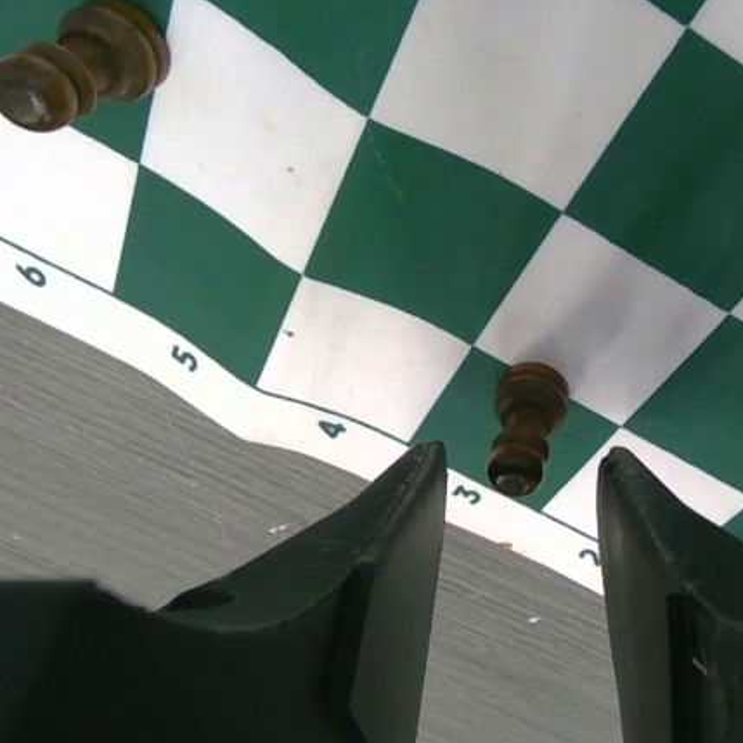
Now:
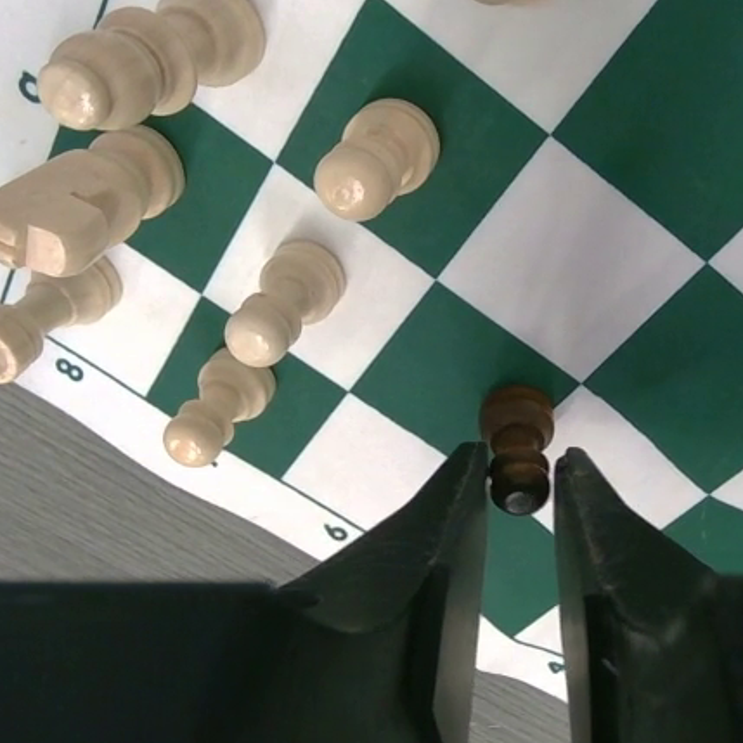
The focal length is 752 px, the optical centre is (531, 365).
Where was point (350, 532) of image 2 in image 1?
[47, 273]
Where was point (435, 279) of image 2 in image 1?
out of view
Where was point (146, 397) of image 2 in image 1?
out of view
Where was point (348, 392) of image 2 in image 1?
out of view
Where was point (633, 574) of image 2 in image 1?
on the gripper
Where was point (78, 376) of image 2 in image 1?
out of view
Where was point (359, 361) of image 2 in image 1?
out of view
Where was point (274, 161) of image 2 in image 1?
out of view
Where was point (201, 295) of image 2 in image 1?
out of view
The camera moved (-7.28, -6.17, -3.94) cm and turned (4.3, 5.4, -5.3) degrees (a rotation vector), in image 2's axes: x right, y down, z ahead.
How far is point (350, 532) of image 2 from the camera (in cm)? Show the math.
Same point in image 1: (47, 273)
Lens distortion: small
With the camera's turn undone = (47, 273) rotated by (-4.3, -5.4, 5.3) degrees = (-46, 275)
Disparity in x = -46 - 350 = -396 px
Pixels from centre = -46 - 531 = -577 px
Depth = (focal length * move right - pixels from centre * move ahead) / disparity = (752 * (-7.28) - (-577) * (-3.94)) / (-396) = (-5474.56 - 2273.38) / (-396) = -7747.94 / (-396) = 19.6 cm
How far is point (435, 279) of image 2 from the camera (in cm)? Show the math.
Same point in image 1: out of view, so can't triangulate
Depth by eye ~ 14.8 cm
